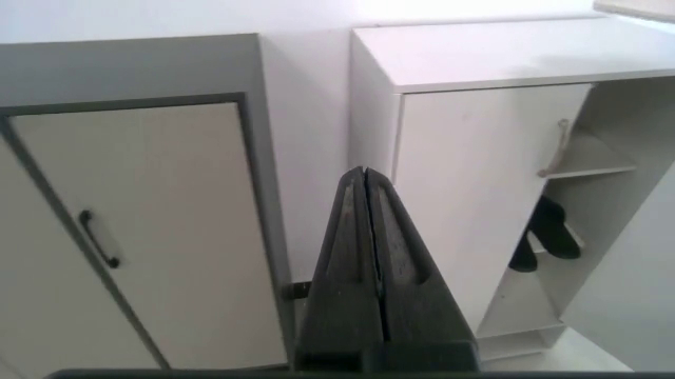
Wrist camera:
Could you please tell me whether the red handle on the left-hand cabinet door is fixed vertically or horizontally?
The handle on the left-hand door is actually black rather than red, and it is fixed roughly vertically, though it looks slanted in this view.
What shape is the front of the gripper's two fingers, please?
The two fingers taper together towards a narrow tip, giving a pointed, wedge-like shape.
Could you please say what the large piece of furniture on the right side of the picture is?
It is a white cabinet with shelves inside.
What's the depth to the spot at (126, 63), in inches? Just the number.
17.8
